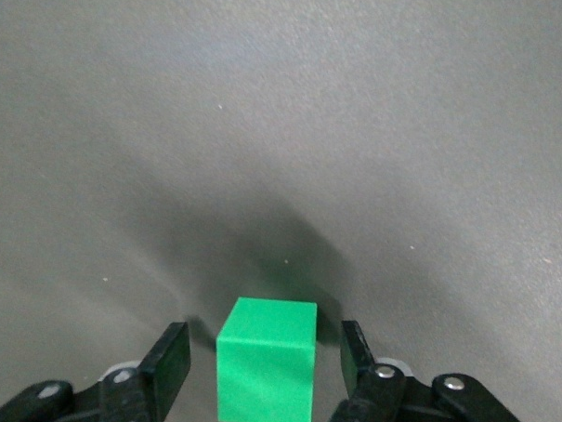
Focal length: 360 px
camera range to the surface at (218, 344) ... 12 cm
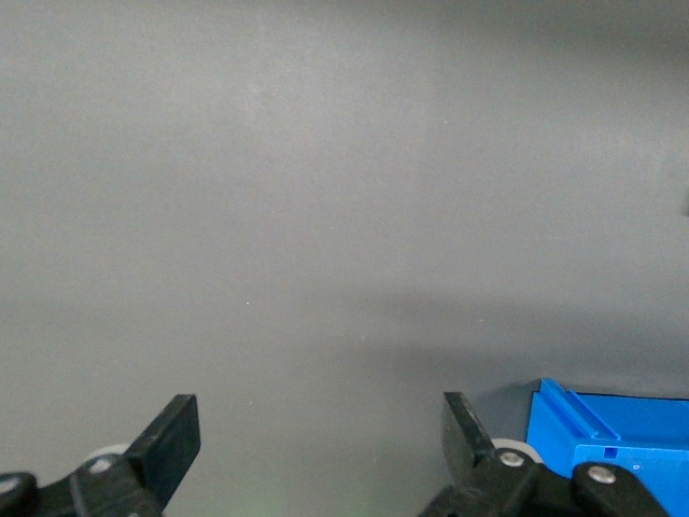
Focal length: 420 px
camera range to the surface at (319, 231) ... 53 cm
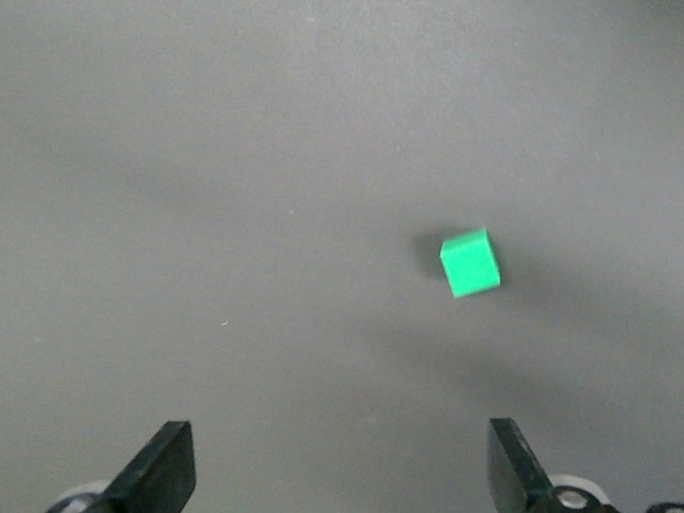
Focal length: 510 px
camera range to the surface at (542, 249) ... 38 cm
